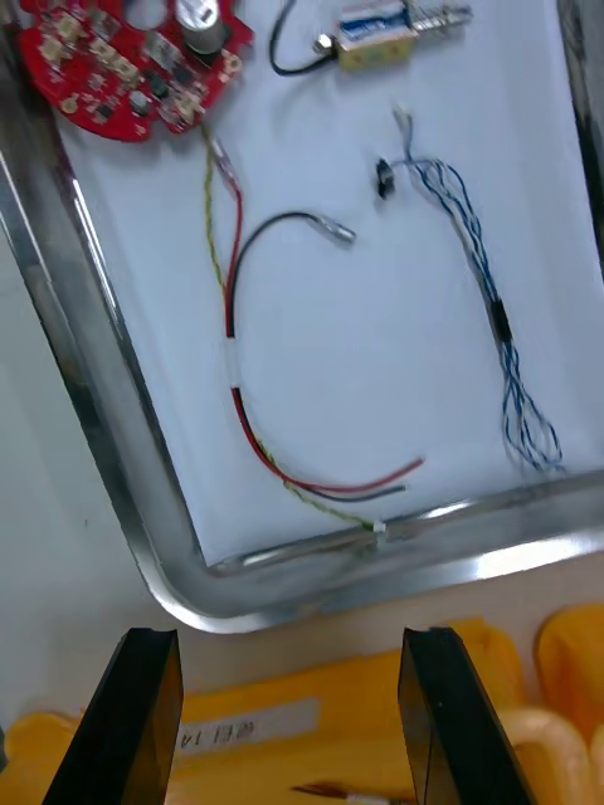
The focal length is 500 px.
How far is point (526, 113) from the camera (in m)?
0.201
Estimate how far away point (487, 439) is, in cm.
23.1
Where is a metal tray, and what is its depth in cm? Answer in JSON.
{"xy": [50, 233], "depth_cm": 20.4}
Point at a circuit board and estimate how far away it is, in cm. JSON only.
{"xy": [91, 66], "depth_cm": 19.6}
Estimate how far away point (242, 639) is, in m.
0.267
